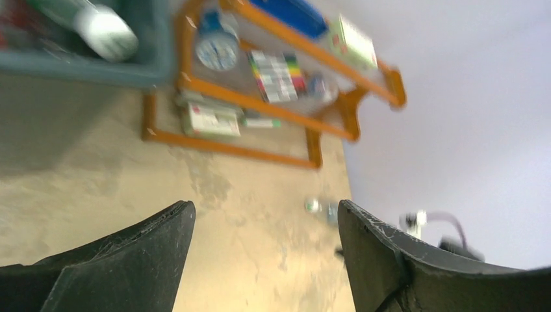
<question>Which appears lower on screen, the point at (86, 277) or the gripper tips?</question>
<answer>The point at (86, 277)</answer>
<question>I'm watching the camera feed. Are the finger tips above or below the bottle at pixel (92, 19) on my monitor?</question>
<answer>Below</answer>
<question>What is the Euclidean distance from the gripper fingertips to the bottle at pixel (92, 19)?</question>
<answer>About 178 millimeters</answer>
